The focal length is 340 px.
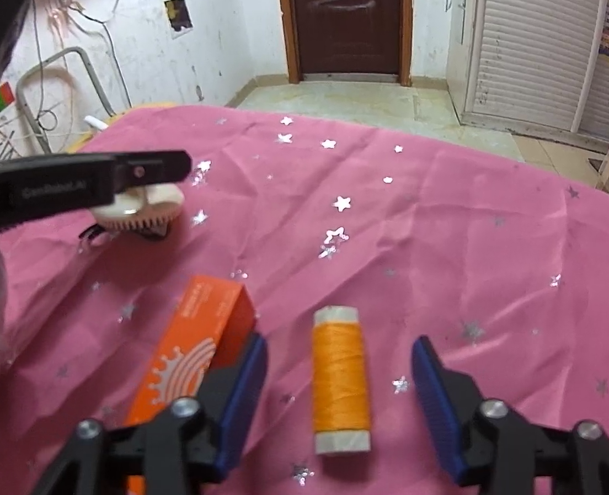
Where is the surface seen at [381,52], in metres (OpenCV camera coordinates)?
(0.514, -1.405, 2.105)

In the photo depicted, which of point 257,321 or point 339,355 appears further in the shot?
point 257,321

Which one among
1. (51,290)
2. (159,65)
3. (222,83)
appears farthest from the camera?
(222,83)

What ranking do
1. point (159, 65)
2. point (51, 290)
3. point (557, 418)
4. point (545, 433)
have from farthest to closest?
point (159, 65), point (51, 290), point (557, 418), point (545, 433)

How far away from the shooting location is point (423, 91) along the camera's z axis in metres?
2.08

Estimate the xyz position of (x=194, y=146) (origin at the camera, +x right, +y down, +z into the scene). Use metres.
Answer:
(-0.093, -0.085, 0.267)

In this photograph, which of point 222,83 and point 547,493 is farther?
point 222,83

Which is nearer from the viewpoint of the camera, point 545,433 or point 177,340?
point 545,433

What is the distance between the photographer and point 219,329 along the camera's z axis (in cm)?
11.9

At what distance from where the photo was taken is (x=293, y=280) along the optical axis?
160mm

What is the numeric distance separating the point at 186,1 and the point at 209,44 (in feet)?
1.20

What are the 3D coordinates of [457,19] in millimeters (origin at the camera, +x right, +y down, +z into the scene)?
(861, -1379, 1534)

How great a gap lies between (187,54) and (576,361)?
196.3 cm

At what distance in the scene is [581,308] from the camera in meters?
0.12

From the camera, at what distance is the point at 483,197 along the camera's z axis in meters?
0.19

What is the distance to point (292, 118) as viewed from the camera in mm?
274

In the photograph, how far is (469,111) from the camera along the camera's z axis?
1660 mm

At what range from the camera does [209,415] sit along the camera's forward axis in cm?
7.7

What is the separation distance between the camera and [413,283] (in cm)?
15.0

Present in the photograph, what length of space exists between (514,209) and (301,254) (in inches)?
5.10

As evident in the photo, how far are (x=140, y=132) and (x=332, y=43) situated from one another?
229.6 centimetres

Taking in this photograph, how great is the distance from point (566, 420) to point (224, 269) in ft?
0.57

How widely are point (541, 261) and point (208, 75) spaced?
2077 millimetres
